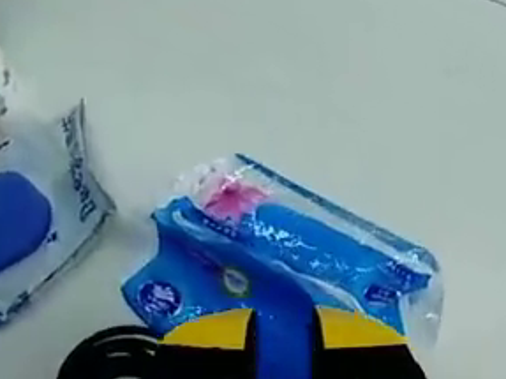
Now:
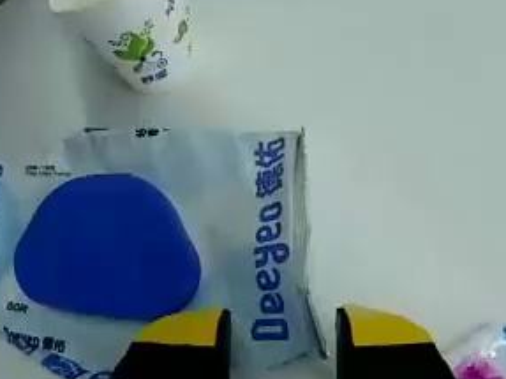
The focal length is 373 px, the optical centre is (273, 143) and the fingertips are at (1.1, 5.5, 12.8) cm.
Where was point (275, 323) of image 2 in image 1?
[88, 204]
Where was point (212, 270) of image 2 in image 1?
[56, 201]
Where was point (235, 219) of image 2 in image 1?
[61, 168]
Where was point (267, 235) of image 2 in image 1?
[74, 161]
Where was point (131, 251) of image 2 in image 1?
[11, 215]
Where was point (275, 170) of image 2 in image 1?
[73, 128]
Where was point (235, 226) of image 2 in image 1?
[62, 171]
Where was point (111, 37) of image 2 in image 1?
out of view
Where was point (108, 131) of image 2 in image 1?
out of view
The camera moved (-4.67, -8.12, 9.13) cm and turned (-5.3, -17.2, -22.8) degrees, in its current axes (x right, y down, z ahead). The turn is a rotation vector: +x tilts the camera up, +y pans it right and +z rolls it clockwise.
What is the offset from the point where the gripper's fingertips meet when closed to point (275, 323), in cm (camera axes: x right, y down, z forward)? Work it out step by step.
Match in image 1: (88, 204)
Lens distortion: too large to triangulate
Depth ≈ 12.5 cm
Right of the camera ≈ 0.1 cm
Down from the camera ≈ 6.6 cm
Offset = (right, down, depth) − fingertips = (0.1, 6.6, 12.5) − (1.1, 5.5, 12.8) = (-1.0, 1.1, -0.3) cm
Between the fingers? maybe
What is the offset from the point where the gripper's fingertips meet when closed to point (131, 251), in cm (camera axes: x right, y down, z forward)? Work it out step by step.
Match in image 1: (11, 215)
Lens distortion: too large to triangulate
Depth ≈ 15.7 cm
Right of the camera ≈ -6.5 cm
Down from the camera ≈ 4.9 cm
Offset = (right, down, depth) − fingertips = (-6.5, 4.9, 15.7) − (1.1, 5.5, 12.8) = (-7.6, -0.6, 2.9) cm
Between the fingers? no
